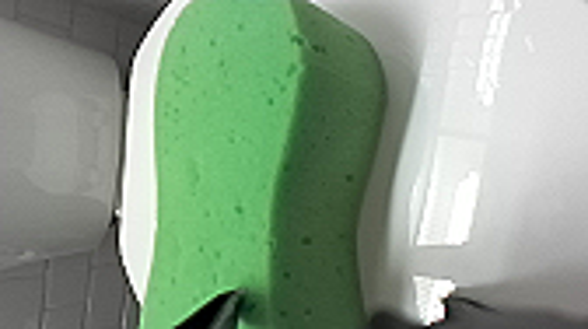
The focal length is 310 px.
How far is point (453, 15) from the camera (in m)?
0.13
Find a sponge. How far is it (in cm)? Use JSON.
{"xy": [271, 99], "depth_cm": 11.4}
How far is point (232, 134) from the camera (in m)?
0.13
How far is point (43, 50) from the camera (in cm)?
43.2
